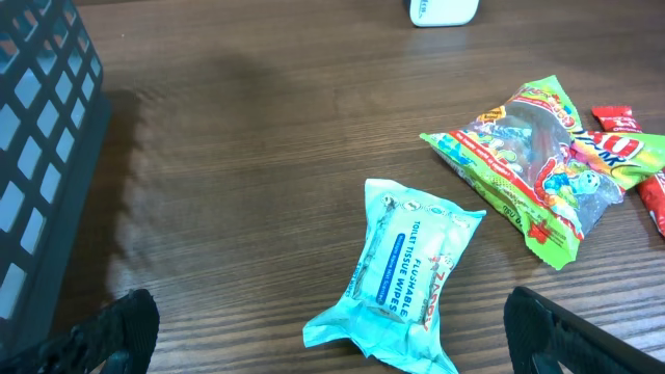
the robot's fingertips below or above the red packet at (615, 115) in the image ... below
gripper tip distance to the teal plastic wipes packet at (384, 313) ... 8.6 cm
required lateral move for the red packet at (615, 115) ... right
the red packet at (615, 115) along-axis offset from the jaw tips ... 24.8 cm
